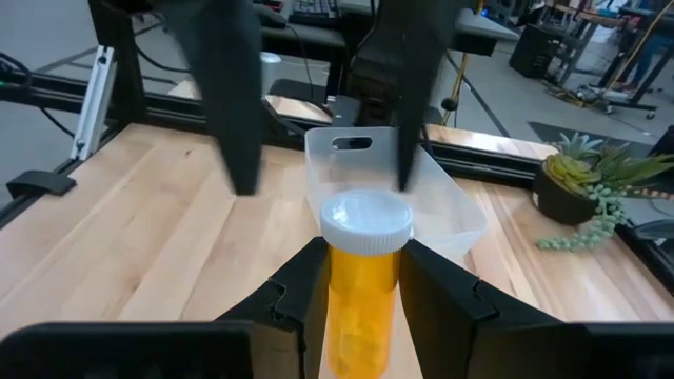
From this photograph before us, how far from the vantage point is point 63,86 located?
20.71 inches

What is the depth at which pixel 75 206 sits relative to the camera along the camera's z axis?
360mm

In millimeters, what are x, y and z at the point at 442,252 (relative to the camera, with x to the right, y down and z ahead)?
(99, 55, 310)

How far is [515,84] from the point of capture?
393.3cm

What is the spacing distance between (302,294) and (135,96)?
529 millimetres

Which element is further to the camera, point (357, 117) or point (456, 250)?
point (357, 117)

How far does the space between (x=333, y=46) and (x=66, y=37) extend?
10.605ft

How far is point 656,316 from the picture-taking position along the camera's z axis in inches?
14.49

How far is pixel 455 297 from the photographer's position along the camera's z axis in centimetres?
6.7

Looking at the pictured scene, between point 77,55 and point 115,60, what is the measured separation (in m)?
2.859

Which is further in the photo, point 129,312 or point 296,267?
point 129,312

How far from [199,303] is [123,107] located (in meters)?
0.344

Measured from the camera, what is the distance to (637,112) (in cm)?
380.6

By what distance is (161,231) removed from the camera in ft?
1.158

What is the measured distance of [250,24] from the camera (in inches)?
4.45

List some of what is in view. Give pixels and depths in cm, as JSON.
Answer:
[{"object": "dark pot", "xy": [574, 193], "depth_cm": 43.9}]

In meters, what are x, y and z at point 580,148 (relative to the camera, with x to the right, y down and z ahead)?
(0.346, -0.060, 0.475)

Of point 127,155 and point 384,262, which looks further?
point 127,155
